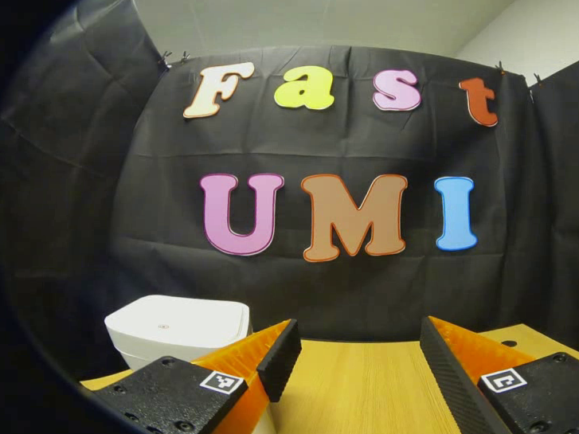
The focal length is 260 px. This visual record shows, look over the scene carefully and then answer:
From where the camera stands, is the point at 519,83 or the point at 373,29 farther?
the point at 373,29

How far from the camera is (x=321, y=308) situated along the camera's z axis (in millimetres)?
778

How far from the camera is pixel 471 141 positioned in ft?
2.115

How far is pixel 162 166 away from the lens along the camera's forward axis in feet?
2.910

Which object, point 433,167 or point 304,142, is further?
point 304,142

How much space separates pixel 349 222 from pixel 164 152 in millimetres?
767

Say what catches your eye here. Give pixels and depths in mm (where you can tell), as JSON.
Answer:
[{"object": "wooden table", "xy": [346, 389], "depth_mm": 440}, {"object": "white desktop bin", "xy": [178, 329]}]

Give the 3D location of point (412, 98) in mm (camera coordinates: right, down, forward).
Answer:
(408, -480, 717)

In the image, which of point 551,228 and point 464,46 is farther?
point 464,46

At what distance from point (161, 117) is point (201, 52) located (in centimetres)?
168.0

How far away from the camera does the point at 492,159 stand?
61.2 centimetres

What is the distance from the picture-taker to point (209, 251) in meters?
0.841

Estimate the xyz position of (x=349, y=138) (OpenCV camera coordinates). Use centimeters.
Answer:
(18.7, -29.5, 77.2)

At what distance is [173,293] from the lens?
0.855 metres

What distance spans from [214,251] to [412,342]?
0.720 m

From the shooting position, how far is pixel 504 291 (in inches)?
22.55

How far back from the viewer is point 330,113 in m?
0.793

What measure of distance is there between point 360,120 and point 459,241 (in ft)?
1.860
